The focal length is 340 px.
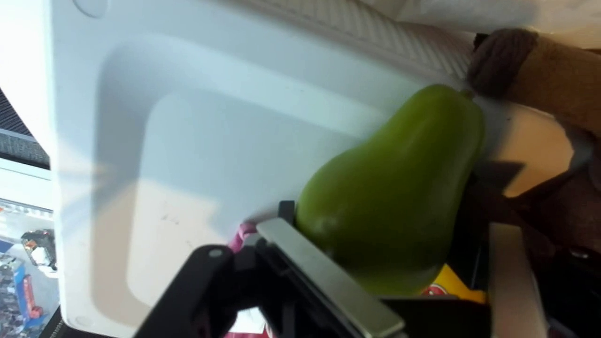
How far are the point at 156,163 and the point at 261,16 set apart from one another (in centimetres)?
9.4

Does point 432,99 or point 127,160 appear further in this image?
point 127,160

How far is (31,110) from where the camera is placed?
0.336 metres

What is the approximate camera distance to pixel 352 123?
162 mm

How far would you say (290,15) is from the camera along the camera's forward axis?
0.440 feet

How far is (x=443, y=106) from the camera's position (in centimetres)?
13.2

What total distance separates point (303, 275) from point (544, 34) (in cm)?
15.1

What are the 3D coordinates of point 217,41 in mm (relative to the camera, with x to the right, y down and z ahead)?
(-33, -51, 136)

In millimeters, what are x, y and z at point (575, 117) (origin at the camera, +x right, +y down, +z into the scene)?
(112, -22, 141)

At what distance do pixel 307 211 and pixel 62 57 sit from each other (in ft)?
0.384

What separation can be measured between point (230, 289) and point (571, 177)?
0.572 ft

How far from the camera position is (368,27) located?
156 mm

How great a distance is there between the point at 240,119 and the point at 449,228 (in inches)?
4.03

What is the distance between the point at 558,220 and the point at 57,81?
0.242m

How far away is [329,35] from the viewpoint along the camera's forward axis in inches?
5.42

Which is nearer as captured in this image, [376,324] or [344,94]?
[376,324]

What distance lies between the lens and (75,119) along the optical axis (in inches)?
6.21

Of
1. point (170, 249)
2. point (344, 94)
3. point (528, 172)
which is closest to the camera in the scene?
point (344, 94)

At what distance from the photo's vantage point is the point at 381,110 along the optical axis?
155 mm

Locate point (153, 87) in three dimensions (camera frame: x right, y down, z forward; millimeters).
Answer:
(-65, -37, 151)

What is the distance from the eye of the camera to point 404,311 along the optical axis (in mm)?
88

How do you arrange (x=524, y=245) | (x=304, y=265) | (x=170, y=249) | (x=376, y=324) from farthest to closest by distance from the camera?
1. (x=170, y=249)
2. (x=524, y=245)
3. (x=304, y=265)
4. (x=376, y=324)
